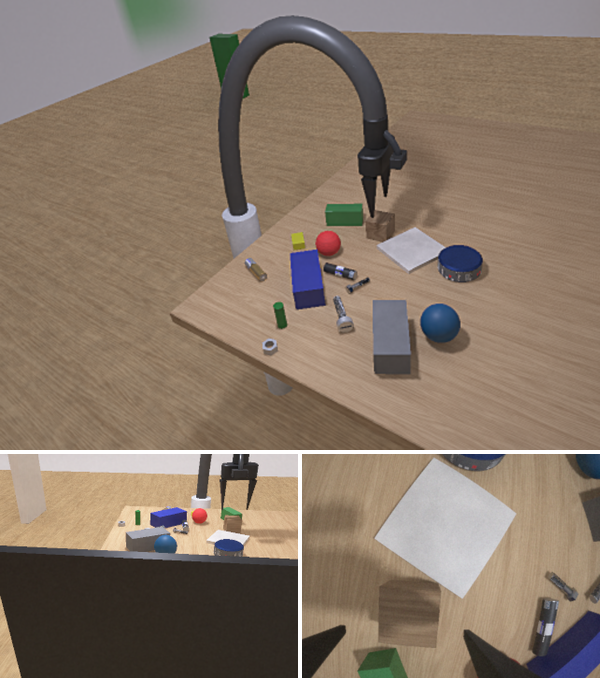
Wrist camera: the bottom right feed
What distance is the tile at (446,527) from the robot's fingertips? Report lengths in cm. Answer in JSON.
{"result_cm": 11.2}
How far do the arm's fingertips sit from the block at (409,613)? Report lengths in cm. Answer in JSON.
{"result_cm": 2.8}
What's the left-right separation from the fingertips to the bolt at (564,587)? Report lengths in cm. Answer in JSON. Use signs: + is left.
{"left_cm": -18.4}
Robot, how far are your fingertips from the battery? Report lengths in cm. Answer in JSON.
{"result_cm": 16.7}
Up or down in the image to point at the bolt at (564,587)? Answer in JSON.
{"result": "up"}
